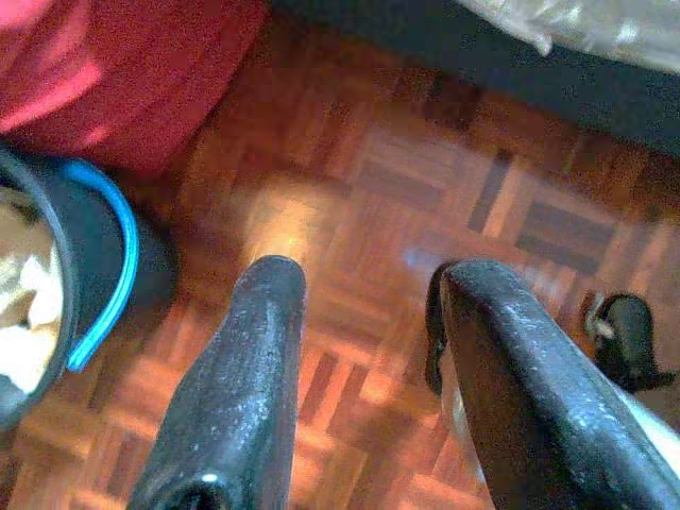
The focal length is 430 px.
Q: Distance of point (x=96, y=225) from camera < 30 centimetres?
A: no
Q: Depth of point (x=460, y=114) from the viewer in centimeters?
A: Roughly 62.2 centimetres.
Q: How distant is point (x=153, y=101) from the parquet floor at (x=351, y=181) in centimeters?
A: It's about 28.1 centimetres.
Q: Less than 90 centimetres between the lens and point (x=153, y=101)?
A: yes
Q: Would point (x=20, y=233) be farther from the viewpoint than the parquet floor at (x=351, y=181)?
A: no
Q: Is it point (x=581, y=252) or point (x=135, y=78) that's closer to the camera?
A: That's point (x=135, y=78).
